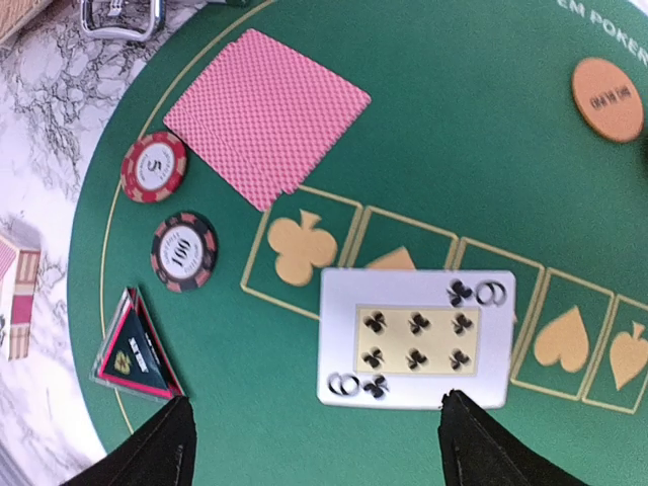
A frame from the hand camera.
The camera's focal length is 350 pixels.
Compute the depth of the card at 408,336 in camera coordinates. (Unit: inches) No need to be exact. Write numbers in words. six inches
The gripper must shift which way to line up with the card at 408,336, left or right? right
